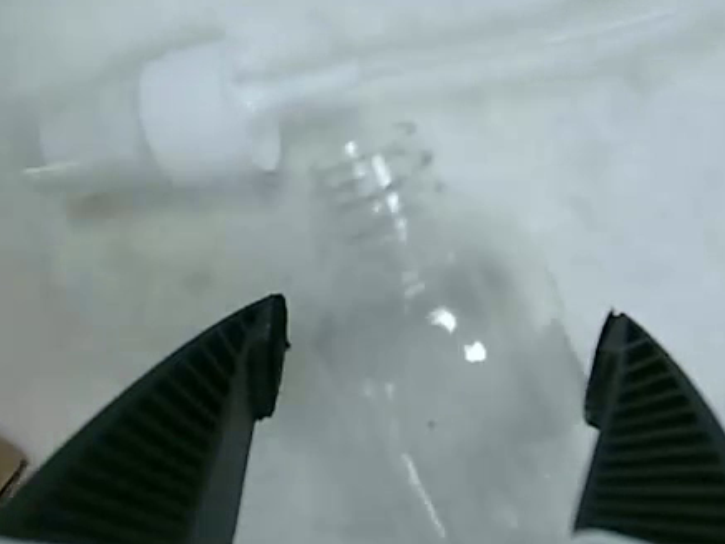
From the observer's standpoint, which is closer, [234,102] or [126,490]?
[126,490]

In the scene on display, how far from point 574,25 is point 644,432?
72mm

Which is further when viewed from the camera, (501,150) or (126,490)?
(501,150)

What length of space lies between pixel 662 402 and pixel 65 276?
0.116 m

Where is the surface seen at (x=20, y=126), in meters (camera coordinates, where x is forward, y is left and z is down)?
(0.144, 0.066, -0.028)

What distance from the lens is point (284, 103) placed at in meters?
0.139

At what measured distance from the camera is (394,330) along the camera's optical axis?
6.17 inches

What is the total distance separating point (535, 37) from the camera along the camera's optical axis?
0.438 ft

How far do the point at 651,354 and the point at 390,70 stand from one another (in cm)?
6.7

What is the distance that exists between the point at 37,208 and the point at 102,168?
0.018 metres

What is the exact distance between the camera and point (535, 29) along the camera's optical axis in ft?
0.437

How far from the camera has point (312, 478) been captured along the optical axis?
6.61 inches

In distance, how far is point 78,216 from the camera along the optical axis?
5.91 inches

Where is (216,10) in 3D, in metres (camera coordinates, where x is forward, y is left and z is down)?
(0.135, 0.027, -0.048)

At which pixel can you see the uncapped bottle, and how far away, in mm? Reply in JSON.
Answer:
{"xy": [440, 413], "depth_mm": 162}

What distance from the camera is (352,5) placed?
13.3 cm

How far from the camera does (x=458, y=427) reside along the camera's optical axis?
0.535 ft

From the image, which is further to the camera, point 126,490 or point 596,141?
point 596,141
